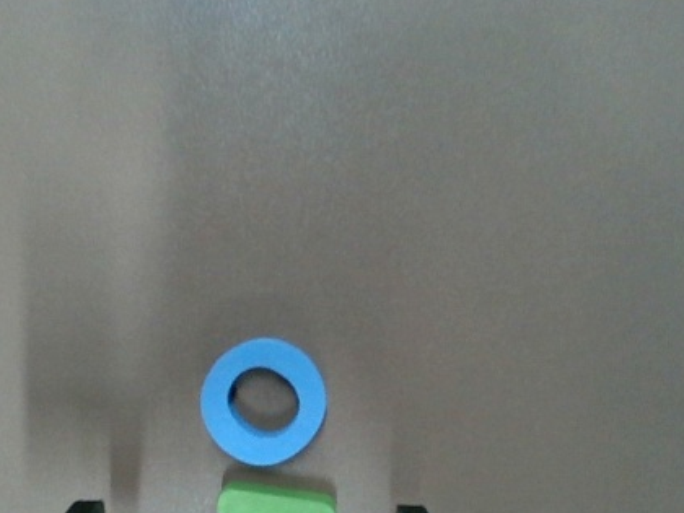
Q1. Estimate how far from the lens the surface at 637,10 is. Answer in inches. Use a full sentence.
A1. The z-distance from the camera to the surface at 637,10 is 7.0in.

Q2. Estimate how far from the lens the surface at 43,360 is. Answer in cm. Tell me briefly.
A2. The surface at 43,360 appears at a camera distance of 16.5cm.

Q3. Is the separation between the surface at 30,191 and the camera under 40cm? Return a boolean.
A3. True

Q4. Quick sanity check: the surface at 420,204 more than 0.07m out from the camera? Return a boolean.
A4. True

